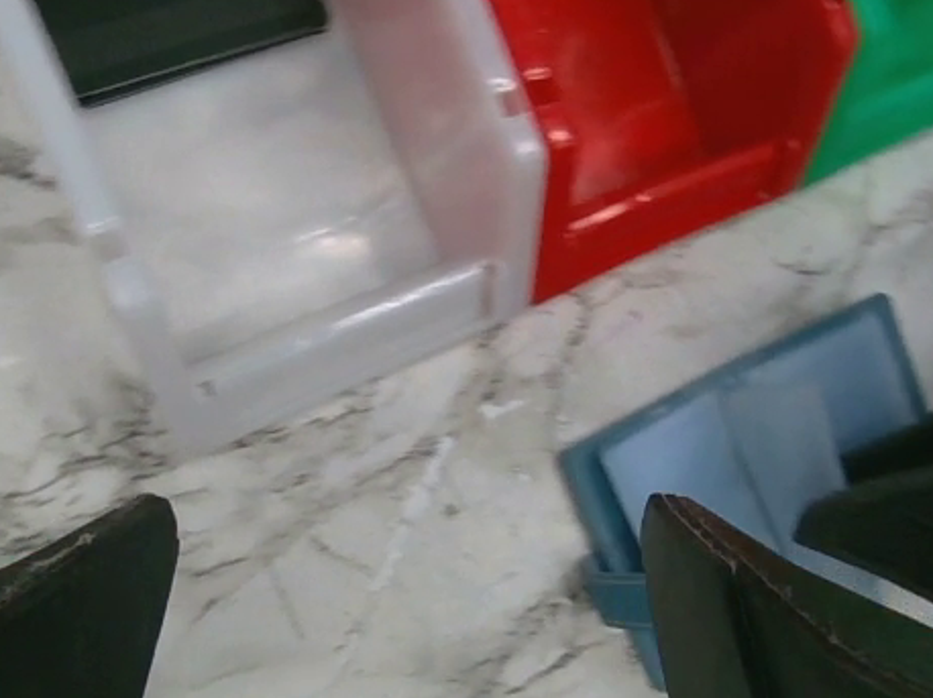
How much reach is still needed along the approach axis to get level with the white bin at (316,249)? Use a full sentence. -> Only counting the approach direction, the white bin at (316,249) is forward of the fingertip plane by 5.9in.
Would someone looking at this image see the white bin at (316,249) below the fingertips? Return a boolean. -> False.
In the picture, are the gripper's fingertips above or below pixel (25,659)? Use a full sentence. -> In the picture, the gripper's fingertips are above pixel (25,659).
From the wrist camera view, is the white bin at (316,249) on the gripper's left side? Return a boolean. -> true
